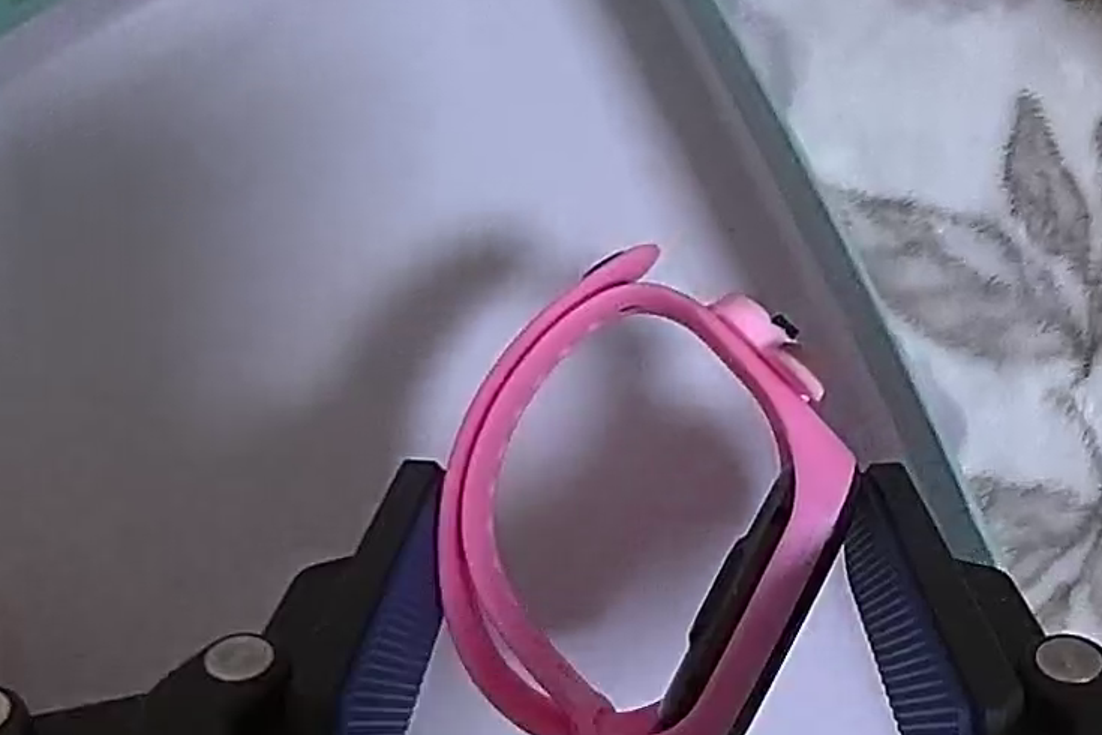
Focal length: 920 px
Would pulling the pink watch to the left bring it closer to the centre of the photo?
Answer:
yes
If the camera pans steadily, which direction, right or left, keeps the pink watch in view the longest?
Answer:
right
